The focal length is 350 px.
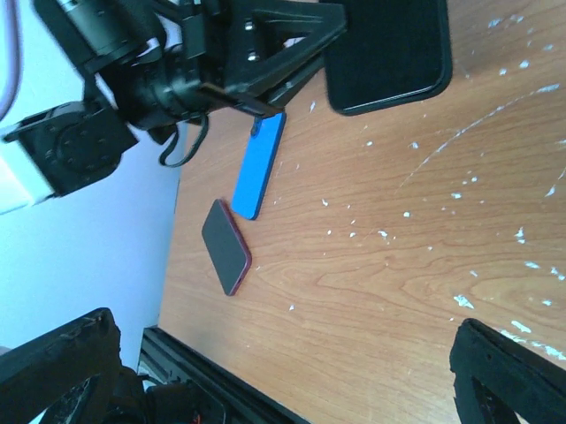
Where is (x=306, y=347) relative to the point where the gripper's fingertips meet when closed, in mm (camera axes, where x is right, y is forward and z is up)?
(21, 236, -99)

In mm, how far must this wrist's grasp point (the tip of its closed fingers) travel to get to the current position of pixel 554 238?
177

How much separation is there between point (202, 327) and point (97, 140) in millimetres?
343

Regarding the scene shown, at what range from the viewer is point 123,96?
0.283m

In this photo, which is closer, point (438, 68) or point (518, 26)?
point (438, 68)

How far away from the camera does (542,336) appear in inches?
7.31

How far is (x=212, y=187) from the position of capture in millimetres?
583

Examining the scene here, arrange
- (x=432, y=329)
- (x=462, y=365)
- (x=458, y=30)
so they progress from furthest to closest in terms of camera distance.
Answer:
(x=458, y=30), (x=432, y=329), (x=462, y=365)

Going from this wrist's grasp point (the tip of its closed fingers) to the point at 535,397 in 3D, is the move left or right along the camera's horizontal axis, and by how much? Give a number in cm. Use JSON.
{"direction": "right", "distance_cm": 4.7}

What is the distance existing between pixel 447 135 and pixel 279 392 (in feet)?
0.950

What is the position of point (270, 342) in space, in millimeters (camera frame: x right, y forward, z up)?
(-14, 380, -145)

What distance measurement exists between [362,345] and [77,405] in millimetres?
238

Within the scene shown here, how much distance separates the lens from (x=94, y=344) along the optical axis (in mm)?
84

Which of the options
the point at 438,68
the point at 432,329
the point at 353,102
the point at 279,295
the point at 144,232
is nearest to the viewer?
the point at 438,68

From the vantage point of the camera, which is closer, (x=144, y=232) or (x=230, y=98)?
(x=230, y=98)

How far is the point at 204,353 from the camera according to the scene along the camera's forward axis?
19.58 inches

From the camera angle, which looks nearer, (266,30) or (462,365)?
(462,365)

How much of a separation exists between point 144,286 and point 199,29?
0.650 meters

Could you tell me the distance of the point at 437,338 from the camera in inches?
9.12

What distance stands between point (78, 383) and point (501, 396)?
9.6cm

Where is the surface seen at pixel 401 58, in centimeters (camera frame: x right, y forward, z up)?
(6.7, 19.6, 8.7)

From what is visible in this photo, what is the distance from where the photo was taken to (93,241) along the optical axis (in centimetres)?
70.1

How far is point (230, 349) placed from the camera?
444 millimetres

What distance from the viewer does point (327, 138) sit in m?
0.362

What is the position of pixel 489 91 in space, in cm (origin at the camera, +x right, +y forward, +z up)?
(14.1, 23.3, 8.1)

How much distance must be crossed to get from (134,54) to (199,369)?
42.0cm

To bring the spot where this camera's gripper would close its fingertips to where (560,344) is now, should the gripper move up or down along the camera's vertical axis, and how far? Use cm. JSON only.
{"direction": "down", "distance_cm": 3.7}
